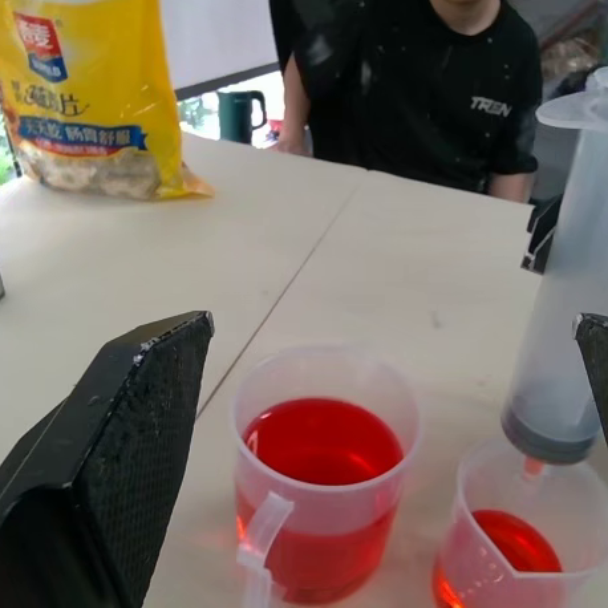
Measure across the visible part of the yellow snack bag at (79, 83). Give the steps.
Real size ≈ 17.9 cm
Edge pixels: (0, 103), (165, 62)
Size in the image = √((165 - 0)² + (103 - 62)²) = 170 px
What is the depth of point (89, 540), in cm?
5.9
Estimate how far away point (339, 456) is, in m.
0.29
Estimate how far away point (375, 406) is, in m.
0.29
